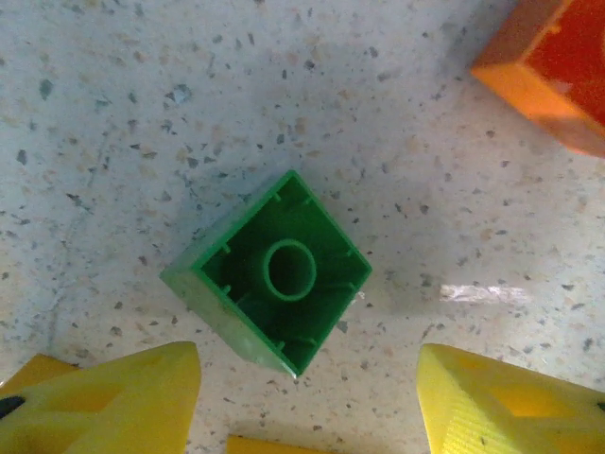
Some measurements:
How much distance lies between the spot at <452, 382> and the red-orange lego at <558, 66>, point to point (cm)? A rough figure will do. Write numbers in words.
six centimetres
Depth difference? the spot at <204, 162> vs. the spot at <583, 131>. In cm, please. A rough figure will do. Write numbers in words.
two centimetres
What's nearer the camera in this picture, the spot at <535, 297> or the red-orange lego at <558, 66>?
the red-orange lego at <558, 66>
